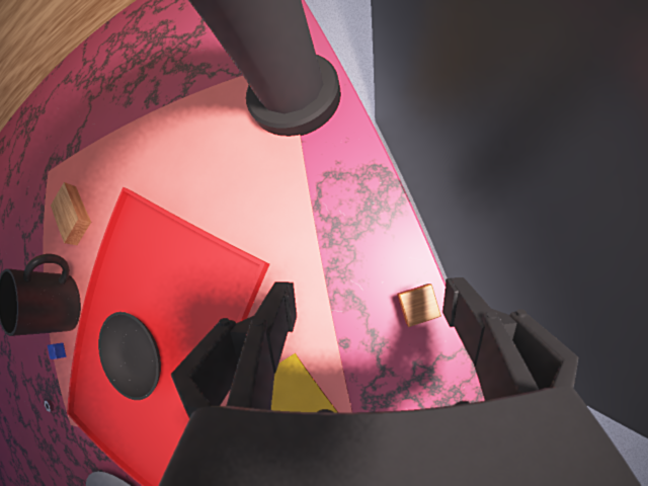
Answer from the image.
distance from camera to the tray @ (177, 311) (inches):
11
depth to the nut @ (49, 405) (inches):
11
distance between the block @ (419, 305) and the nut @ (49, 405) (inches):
21
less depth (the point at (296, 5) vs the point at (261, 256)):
point at (296, 5)
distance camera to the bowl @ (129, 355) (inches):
11
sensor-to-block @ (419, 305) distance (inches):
9
